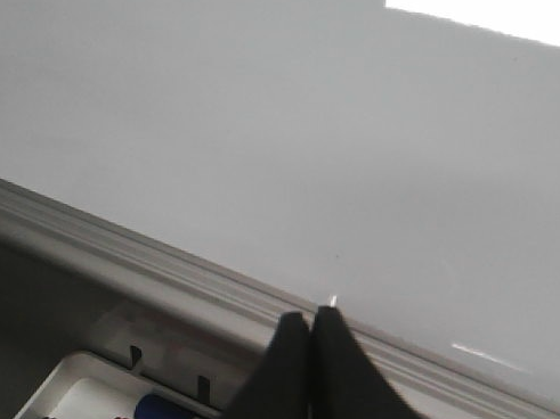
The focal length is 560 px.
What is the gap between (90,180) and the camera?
7.91 inches

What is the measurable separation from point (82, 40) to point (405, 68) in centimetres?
11.9

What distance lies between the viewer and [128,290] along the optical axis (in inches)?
8.24

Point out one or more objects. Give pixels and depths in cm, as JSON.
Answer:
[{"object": "white tray", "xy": [53, 386], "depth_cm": 29.8}, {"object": "rail", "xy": [116, 247], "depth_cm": 19.9}]

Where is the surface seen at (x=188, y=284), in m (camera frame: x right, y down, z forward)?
(-0.031, 0.025, 0.192)

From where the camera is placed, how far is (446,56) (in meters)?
0.19

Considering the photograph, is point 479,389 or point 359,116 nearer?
point 479,389

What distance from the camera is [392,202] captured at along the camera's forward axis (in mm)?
181

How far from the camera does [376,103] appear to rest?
0.19m

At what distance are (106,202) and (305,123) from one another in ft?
0.24

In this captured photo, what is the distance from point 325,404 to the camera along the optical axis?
0.09 metres

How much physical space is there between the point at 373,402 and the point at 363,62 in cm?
13.8

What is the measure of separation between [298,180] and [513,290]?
0.08m

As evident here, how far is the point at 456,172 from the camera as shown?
17.8cm

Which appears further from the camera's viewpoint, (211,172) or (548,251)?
(211,172)

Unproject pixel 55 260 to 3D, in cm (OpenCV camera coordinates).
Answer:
(-8.4, 1.9, 21.7)

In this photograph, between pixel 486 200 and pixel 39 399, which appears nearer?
pixel 486 200

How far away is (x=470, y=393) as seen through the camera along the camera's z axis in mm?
166
